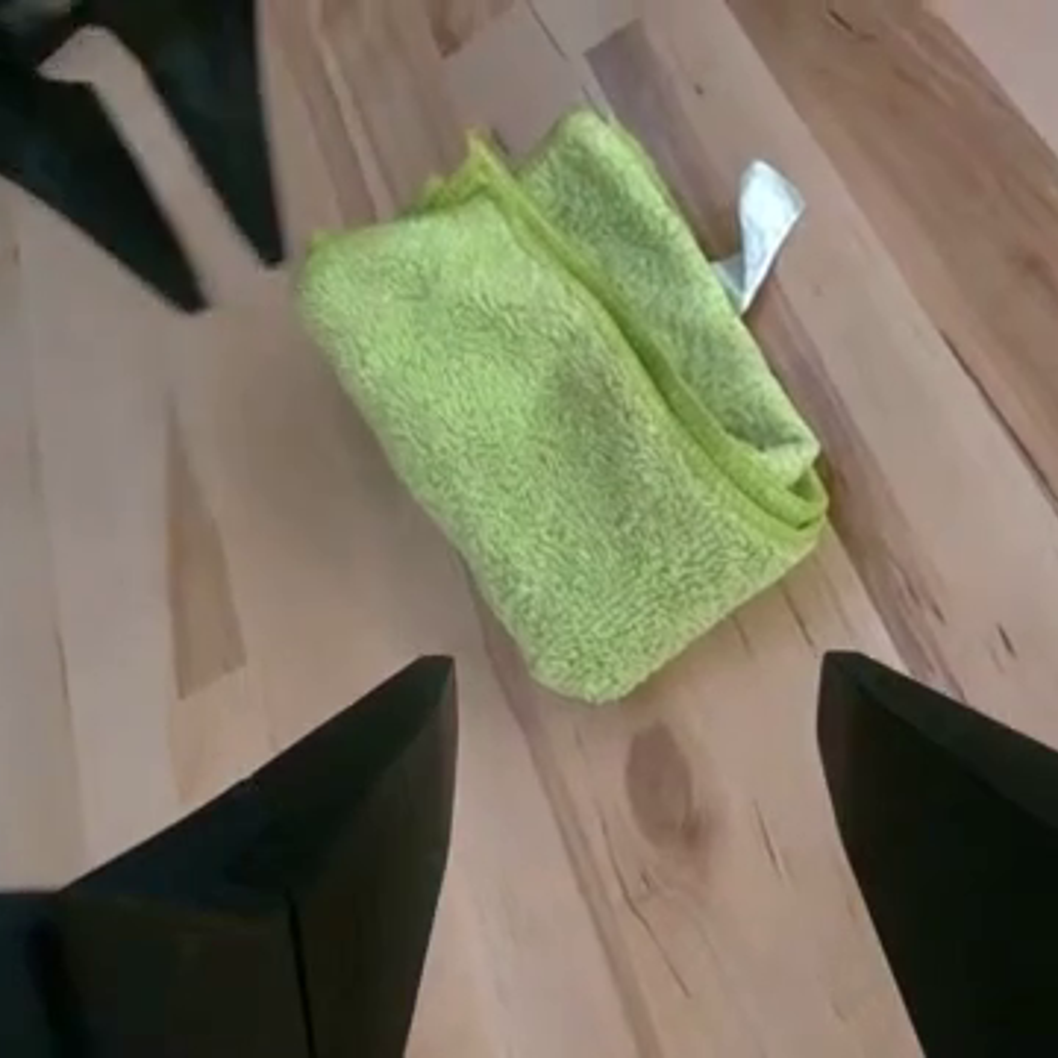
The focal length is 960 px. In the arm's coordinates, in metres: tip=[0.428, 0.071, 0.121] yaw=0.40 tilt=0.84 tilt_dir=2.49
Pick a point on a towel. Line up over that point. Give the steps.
Towel: at (571, 383)
Where the gripper would land: (876, 780)
Gap right in the image ≈ -0.050 m
Gap up in the image ≈ 0.089 m
Image right, in the arm's axes = (cos(yaw), sin(yaw)) = (cos(0.40), sin(0.40)) = (0.921, 0.389)
Image up, in the arm's axes = (-sin(yaw), cos(yaw)) = (-0.389, 0.921)
Move = gap right * image right + gap up * image up = -0.050 * (0.921, 0.389) + 0.089 * (-0.389, 0.921) = (-0.081, 0.063) m
Target = tip + move = (0.428, 0.071) + (-0.081, 0.063) = (0.347, 0.134) m
Length of the move = sqrt((-0.081)^2 + 0.063^2) = 0.103 m
Lined up already (within 0.02 m)? 0.103 >= 0.02, so no
